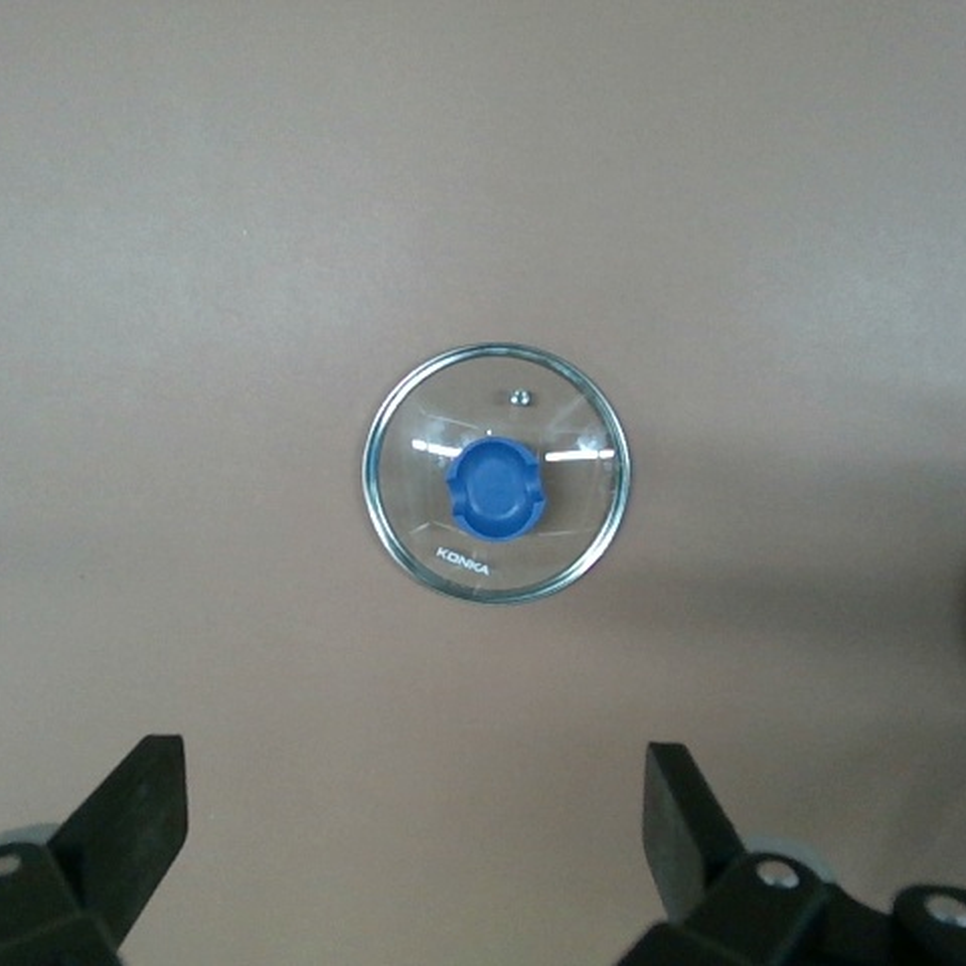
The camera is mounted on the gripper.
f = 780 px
<question>Camera view: the blue knob at <496, 492> left or right of the gripper?</question>
<answer>right</answer>
<question>Still short of the blue knob at <496, 492> after the jaws advance 0.5m straight ahead? Yes or no?</question>
<answer>no</answer>
<question>Wrist camera view: which way, up or down, to aim the gripper at the blue knob at <496, 492>?</question>
<answer>up</answer>
